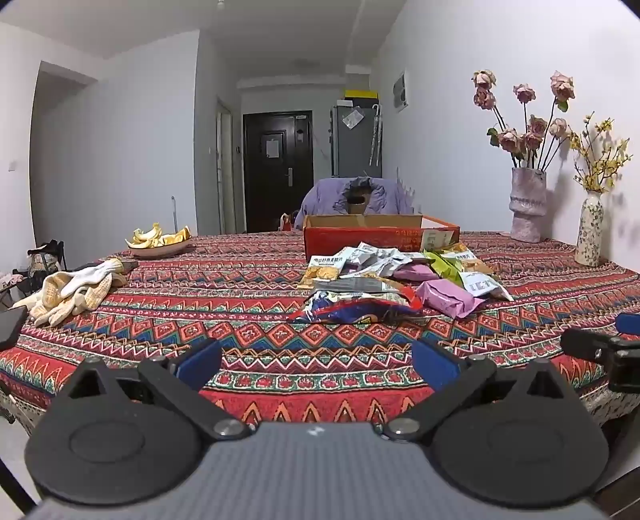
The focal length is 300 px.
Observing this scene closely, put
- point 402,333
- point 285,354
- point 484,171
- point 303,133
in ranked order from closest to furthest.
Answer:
point 285,354, point 402,333, point 484,171, point 303,133

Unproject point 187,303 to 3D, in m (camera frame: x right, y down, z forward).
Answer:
(-0.187, 0.052, 0.399)

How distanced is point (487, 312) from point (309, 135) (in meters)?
4.94

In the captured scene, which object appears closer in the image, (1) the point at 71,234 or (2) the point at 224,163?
(1) the point at 71,234

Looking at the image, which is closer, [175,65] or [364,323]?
[364,323]

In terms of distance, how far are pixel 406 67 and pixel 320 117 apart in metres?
2.79

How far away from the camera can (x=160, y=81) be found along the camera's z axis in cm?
239.0

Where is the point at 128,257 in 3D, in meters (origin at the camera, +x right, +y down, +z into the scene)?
(-0.497, -0.024, 0.670)

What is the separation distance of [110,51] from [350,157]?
10.528 ft

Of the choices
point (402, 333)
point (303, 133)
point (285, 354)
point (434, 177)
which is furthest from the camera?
point (303, 133)

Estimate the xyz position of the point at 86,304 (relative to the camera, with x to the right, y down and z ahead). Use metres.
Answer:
(-0.346, 0.057, 0.346)

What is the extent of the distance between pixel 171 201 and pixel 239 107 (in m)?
2.54

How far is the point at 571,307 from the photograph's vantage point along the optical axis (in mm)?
327

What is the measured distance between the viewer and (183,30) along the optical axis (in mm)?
2200

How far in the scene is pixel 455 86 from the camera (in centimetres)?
133.9

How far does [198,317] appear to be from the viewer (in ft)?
1.16

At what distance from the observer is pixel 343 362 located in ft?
0.87

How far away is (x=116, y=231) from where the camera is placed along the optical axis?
9.219 feet

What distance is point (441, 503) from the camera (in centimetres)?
3.5

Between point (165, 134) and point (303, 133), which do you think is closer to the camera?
point (165, 134)

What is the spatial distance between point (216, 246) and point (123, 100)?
3074mm

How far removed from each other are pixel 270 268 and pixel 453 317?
34.1 cm

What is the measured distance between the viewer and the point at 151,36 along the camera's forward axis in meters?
2.12
